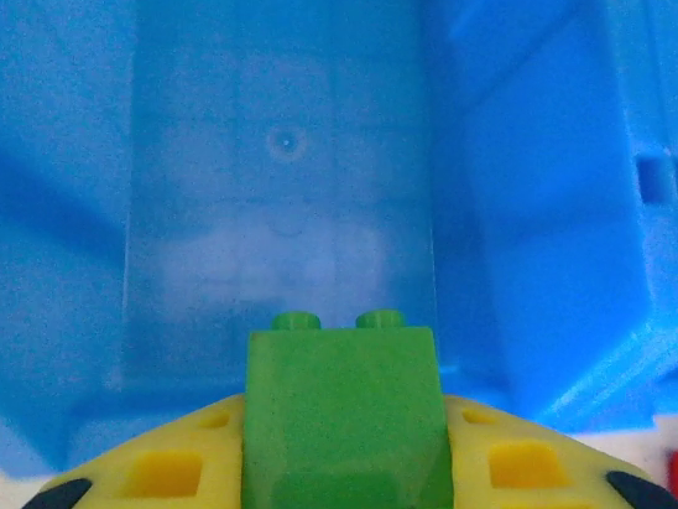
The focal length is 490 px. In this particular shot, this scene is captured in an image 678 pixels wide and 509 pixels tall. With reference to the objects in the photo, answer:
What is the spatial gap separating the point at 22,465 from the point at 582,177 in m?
0.16

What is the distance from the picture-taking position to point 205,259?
0.626 feet

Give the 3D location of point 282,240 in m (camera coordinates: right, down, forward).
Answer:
(-0.023, -0.006, 0.198)

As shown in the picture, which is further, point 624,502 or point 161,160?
point 161,160

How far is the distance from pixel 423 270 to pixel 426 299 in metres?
0.01

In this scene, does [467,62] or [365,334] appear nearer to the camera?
[365,334]

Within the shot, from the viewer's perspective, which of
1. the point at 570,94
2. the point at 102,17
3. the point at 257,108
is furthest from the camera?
the point at 257,108

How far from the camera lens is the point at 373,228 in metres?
0.21

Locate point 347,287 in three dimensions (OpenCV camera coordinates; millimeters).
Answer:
(3, 14, 200)

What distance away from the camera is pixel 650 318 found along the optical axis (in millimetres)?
107

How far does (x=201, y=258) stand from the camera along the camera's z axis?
191 millimetres

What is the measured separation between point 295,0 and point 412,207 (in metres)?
0.11

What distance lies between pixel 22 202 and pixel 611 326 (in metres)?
0.14

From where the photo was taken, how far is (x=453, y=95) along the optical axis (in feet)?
0.65

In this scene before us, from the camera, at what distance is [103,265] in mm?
162

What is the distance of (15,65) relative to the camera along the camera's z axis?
0.11m

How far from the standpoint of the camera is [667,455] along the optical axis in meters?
0.22

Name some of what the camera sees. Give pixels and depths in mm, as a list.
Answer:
- tray [277,195]: 200 mm
